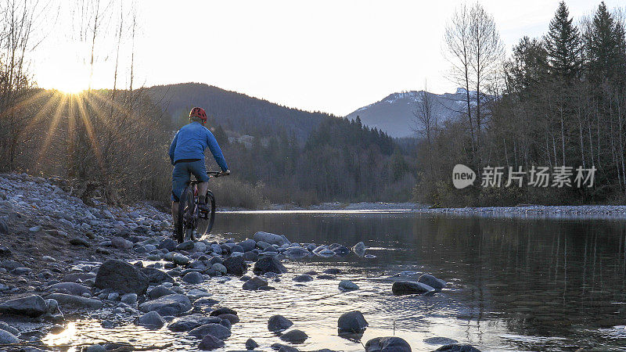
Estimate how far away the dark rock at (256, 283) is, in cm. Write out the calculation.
Opposite edges: (243, 283), (268, 283)
Real span ≈ 29.3 cm
Span in the image = 268 − 243 = 25 px
Focal length ≈ 510 px
Depth = focal length × real span / span in the image = 510 × 29.3 / 25 = 597.7 cm
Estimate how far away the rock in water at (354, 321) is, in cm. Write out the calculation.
Opposite edges: (337, 322), (367, 322)
Real span ≈ 23.6 cm
Span in the image = 367 − 337 = 30 px
Depth = focal length × real span / span in the image = 510 × 23.6 / 30 = 401.2 cm
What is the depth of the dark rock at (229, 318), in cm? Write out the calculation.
Opposite edges: (219, 314), (238, 322)
Real span ≈ 16.4 cm
Span in the image = √((238 − 219)² + (322 − 314)²) = 21 px
Depth = focal length × real span / span in the image = 510 × 16.4 / 21 = 398.3 cm
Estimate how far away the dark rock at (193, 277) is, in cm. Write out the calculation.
Opposite edges: (181, 278), (204, 278)
Real span ≈ 28.4 cm
Span in the image = 204 − 181 = 23 px
Depth = focal length × real span / span in the image = 510 × 28.4 / 23 = 629.7 cm
